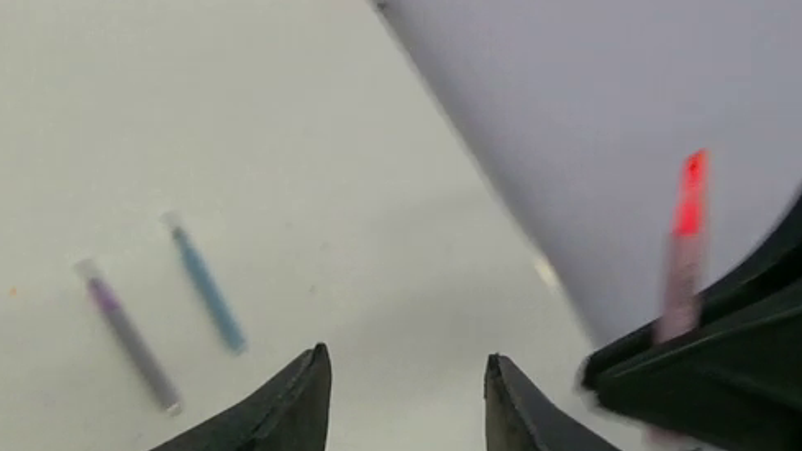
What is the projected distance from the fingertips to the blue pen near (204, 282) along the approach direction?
Something like 8.8 inches.

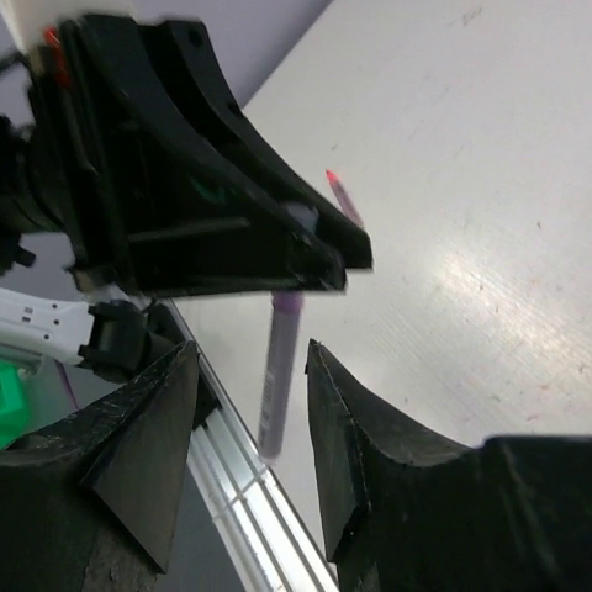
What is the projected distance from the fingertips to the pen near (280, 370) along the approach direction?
Something like 0.7 inches.

